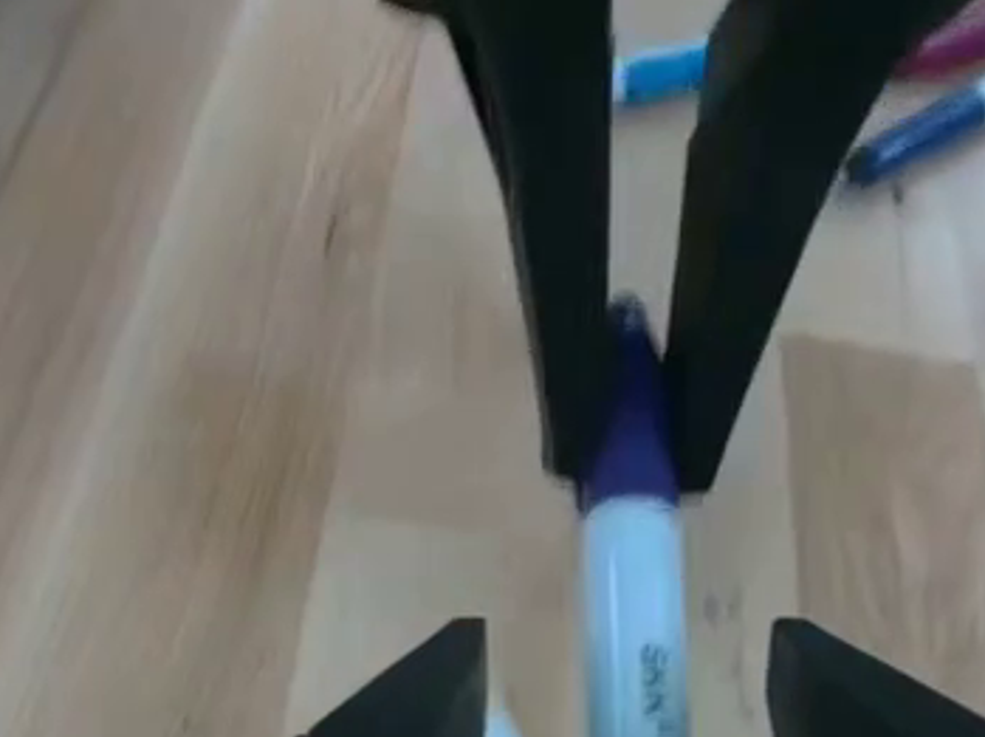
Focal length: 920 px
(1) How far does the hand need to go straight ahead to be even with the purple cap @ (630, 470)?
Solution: Around 8 millimetres
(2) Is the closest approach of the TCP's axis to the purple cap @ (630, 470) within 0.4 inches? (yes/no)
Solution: No
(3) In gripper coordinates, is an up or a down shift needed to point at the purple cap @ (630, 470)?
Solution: Up
